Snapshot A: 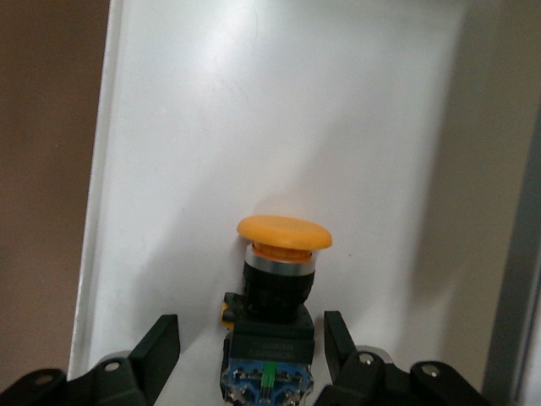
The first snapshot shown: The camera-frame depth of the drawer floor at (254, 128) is 0.148 m.
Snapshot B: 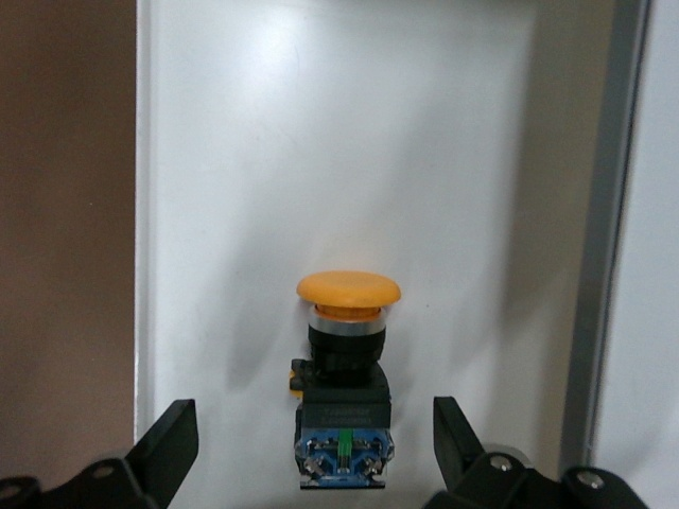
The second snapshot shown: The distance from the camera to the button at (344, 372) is 0.149 m.
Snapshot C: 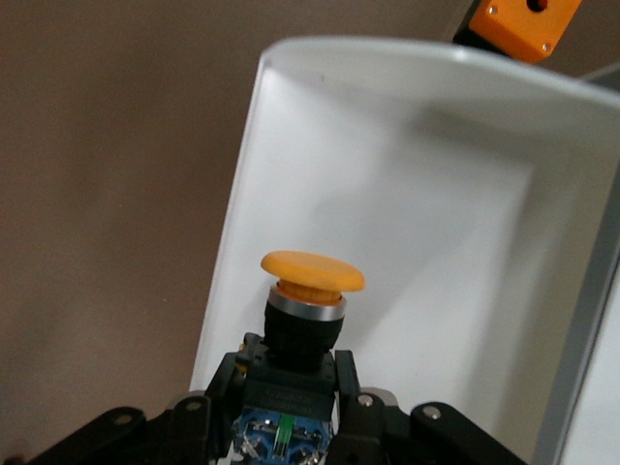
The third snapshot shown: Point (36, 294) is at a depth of 0.387 m.
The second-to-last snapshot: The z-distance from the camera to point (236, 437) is 0.181 m.
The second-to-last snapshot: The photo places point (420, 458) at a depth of 0.191 m.
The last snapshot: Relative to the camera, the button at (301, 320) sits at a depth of 0.134 m.
